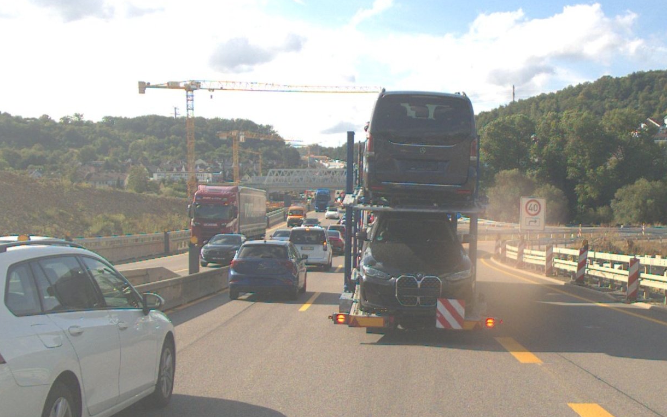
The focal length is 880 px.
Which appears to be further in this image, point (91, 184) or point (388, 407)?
point (91, 184)

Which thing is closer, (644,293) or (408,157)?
(408,157)

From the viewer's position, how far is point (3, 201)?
53783 mm

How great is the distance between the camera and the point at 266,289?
21.4 meters

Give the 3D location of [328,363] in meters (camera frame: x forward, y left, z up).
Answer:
(11.35, 0.07, -1.90)

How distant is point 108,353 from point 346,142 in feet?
35.0

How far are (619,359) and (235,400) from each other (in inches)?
225

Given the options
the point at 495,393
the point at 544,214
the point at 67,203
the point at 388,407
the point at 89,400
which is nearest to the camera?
the point at 89,400

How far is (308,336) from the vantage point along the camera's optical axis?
14381 mm

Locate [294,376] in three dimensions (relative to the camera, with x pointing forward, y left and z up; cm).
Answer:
(1020, 44, -185)

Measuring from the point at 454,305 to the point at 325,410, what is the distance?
17.5 ft

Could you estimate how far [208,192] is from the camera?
54909mm

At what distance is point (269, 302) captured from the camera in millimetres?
21807

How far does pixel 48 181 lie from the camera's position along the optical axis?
222ft

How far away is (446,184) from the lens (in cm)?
1386

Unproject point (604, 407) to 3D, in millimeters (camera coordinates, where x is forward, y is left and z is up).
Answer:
(8211, -2587, -1817)

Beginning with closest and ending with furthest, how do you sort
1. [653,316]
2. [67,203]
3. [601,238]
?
[653,316] → [601,238] → [67,203]

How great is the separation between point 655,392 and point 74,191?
66.0 meters

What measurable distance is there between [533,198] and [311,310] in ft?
87.3

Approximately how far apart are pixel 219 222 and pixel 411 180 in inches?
1620

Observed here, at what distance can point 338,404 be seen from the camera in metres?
8.47

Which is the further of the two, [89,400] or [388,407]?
[388,407]

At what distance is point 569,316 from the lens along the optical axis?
1834 cm
